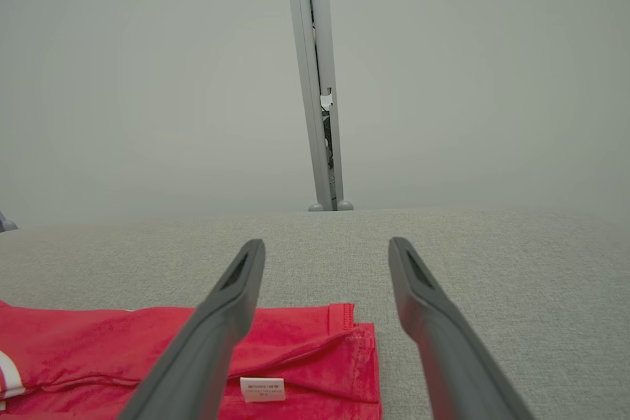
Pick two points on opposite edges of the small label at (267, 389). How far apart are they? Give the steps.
Real span ≈ 2.7 cm
Endpoints: (241, 389), (283, 389)
Span in the image = 283 − 241 = 42 px
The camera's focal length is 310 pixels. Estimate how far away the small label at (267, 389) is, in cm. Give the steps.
Depth = focal length × real span ÷ span in the image = 310 × 2.7 ÷ 42 = 19.9 cm
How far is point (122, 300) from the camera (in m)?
0.31
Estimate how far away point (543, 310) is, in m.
0.26
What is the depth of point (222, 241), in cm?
39.9
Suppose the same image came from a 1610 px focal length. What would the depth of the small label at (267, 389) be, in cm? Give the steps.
Depth = focal length × real span ÷ span in the image = 1610 × 2.7 ÷ 42 = 103.5 cm
